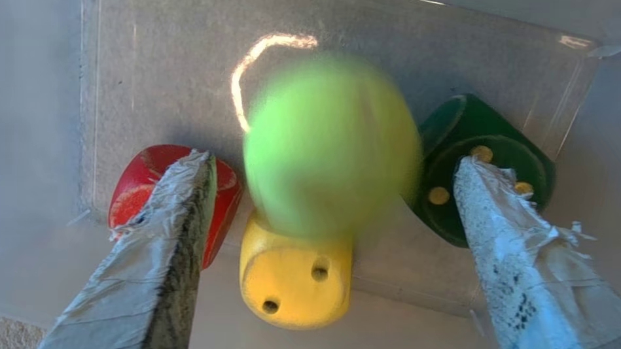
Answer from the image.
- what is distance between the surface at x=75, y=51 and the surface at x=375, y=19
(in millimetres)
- 156 mm
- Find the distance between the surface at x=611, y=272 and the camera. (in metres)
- 0.160 m
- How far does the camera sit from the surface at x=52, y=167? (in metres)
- 0.226 m
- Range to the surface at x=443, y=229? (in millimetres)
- 169 mm
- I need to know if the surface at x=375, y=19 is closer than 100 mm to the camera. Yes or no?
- No
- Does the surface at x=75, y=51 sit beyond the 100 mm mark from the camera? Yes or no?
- Yes
